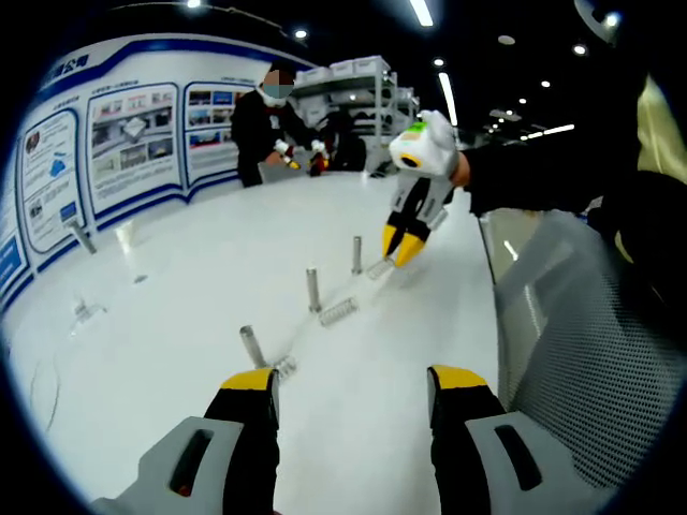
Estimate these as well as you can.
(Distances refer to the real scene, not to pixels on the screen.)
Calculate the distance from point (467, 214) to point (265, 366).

approx 74.7 cm

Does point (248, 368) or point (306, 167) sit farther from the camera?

Point (306, 167) is the farther one.

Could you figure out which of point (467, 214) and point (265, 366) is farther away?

That's point (467, 214).

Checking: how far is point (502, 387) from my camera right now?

That's 18.3 cm.

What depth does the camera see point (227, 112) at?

I'd say 175.8 cm.

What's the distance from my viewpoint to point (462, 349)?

That's 21.7 cm.

